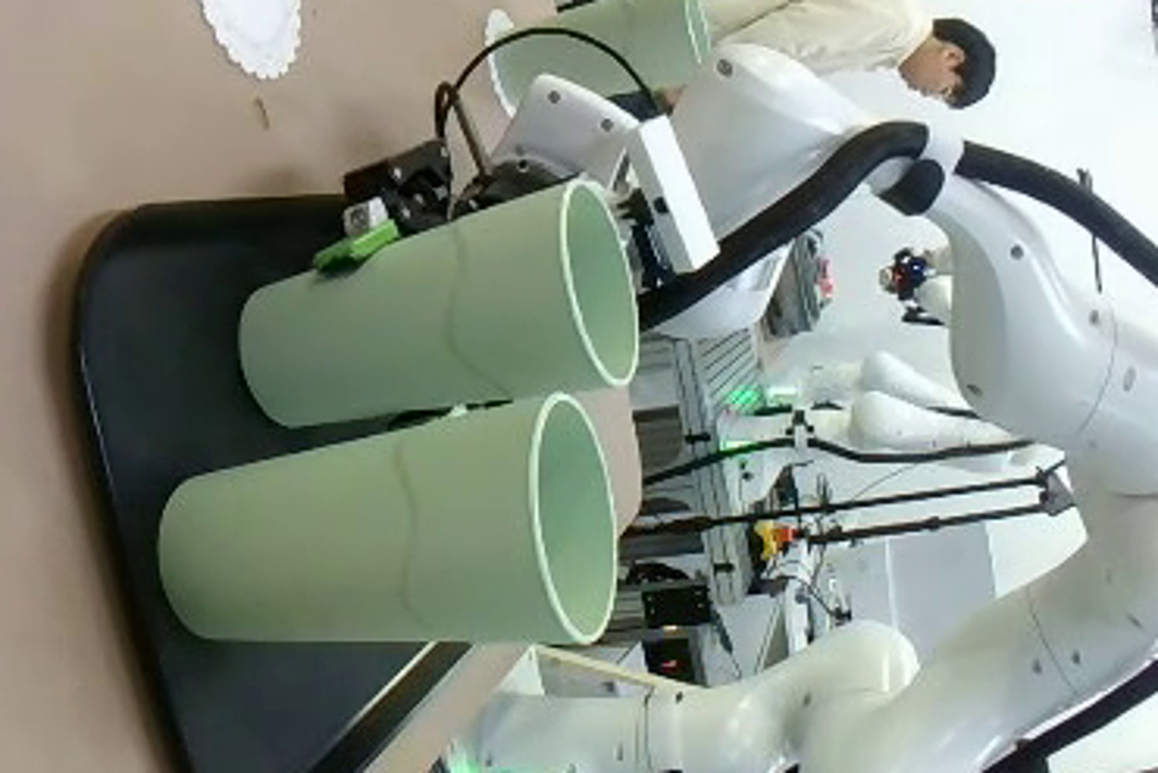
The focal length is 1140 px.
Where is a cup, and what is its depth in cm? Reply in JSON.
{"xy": [464, 527], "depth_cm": 35.1}
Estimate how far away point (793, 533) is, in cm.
258.3
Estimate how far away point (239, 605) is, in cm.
39.1
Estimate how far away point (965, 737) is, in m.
0.779
